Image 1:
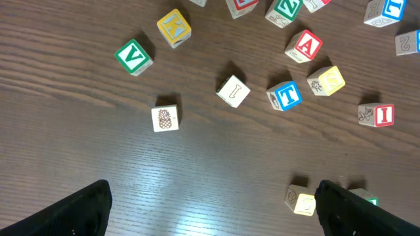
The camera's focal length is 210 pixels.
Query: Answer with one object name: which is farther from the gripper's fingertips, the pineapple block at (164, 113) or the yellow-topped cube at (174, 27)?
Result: the yellow-topped cube
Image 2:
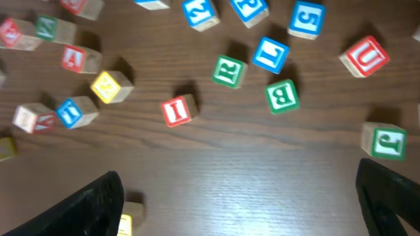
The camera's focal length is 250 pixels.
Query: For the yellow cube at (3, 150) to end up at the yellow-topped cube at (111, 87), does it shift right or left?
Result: right
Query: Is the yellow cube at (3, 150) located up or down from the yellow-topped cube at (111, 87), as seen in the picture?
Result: down
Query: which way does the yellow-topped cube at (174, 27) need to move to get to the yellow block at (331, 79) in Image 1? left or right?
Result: right
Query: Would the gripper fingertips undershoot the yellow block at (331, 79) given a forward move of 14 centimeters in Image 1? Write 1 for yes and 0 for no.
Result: 1
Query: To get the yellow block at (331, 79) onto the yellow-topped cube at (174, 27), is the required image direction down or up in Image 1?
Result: up
